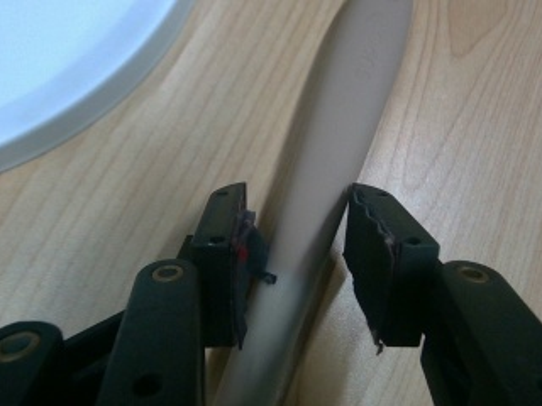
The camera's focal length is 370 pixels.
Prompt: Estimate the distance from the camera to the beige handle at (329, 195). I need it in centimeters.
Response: About 9.6 centimetres.

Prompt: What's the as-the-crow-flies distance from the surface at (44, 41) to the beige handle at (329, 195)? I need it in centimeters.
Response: Roughly 9.9 centimetres in a straight line.

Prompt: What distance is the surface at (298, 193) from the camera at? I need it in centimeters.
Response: The depth is 9.6 centimetres.

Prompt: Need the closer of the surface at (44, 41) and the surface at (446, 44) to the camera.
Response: Closer: the surface at (44, 41)

